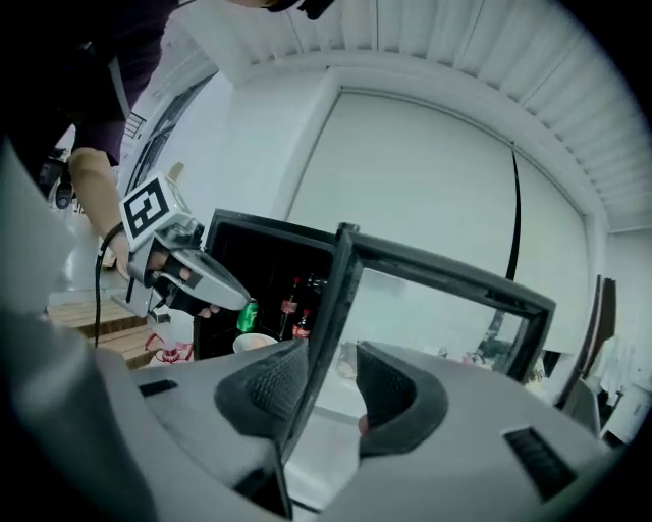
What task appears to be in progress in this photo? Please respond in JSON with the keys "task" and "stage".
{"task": "handling items in a small dark cabinet using hand-held grippers", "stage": "the door is open and one gripper is near the items inside"}
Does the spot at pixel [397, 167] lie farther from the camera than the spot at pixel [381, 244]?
Yes.
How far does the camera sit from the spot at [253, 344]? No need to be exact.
0.45m.
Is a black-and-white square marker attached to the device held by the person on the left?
Yes, it is.
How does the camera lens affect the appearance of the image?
Wide-angle distortion with dark corners.
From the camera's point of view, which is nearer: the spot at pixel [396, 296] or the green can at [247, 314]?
The green can at [247, 314].
